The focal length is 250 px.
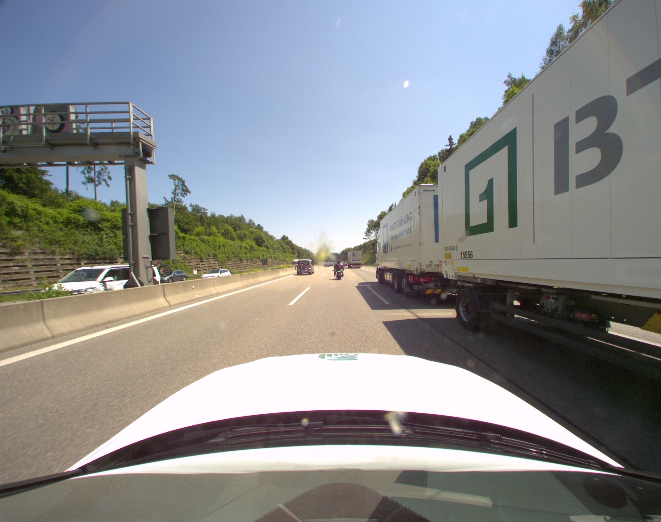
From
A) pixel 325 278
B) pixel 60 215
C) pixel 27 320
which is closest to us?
pixel 27 320

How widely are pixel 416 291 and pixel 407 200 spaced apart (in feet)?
11.3

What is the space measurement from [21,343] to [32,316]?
57 centimetres

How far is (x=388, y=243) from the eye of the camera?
43.1ft

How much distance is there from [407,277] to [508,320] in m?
5.84

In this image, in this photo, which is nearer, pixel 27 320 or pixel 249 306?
pixel 27 320

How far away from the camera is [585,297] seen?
3269 millimetres

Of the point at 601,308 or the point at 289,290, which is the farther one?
the point at 289,290

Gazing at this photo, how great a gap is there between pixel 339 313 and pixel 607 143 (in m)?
5.99

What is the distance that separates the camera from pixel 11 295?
741 inches

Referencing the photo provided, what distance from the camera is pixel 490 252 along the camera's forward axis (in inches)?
175

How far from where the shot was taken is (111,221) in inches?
1295

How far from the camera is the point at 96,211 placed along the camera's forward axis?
3086cm

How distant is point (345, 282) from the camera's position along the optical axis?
699 inches

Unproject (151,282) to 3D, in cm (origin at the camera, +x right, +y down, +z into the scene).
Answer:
(-685, 83, 923)

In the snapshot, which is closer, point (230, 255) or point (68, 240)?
point (68, 240)

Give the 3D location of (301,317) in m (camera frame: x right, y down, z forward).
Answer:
(-0.92, 1.56, 6.75)

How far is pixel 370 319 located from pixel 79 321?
688 centimetres

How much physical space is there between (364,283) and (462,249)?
11.7 meters

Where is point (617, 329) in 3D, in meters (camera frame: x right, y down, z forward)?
(3.11, 0.76, 2.73)

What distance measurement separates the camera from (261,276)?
19.9m

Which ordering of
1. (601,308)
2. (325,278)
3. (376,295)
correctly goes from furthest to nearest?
1. (325,278)
2. (376,295)
3. (601,308)

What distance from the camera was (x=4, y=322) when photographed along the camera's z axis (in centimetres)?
454
